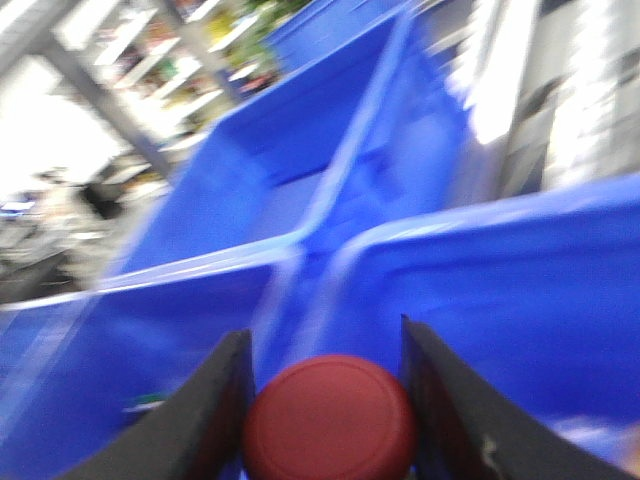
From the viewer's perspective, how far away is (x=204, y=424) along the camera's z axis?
0.251 ft

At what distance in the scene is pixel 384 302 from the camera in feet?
1.109

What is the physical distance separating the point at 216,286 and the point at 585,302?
0.316 m

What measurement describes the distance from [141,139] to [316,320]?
1.077 m

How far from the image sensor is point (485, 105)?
619mm

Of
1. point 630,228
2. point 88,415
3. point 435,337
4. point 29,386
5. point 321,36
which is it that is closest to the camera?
point 435,337

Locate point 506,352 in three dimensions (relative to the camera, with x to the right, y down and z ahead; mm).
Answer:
(141, 92, 369)

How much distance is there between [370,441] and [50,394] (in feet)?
2.068

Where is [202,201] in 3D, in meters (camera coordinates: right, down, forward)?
(-0.182, -0.043, 0.786)

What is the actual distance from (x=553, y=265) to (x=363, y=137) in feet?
0.695

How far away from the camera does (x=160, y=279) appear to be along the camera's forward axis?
1.731 ft

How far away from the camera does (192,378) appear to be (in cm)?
9.0

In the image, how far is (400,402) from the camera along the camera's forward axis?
9.6 centimetres

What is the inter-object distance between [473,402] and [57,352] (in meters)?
0.643

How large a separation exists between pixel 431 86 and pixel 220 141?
1.338ft

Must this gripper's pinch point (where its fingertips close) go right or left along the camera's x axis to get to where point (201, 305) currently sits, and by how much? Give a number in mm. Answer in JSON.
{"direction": "left", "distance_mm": 128}

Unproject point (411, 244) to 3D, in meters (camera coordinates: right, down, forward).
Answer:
(0.059, 0.010, 0.306)

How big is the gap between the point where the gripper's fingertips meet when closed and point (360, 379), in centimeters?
1.7

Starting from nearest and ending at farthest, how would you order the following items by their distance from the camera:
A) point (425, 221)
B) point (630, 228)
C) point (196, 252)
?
point (630, 228)
point (425, 221)
point (196, 252)

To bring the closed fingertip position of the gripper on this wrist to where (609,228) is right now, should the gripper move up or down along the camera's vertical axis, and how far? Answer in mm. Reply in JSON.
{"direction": "up", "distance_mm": 32}

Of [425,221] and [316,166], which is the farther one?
[316,166]

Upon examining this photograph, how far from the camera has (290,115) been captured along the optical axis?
2.380 ft

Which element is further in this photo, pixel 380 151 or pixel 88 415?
pixel 88 415

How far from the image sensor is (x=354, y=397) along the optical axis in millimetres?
97

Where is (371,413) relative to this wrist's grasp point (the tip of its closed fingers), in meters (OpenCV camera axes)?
(0.007, 0.003, -0.023)

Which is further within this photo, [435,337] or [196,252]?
[196,252]

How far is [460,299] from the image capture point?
332mm
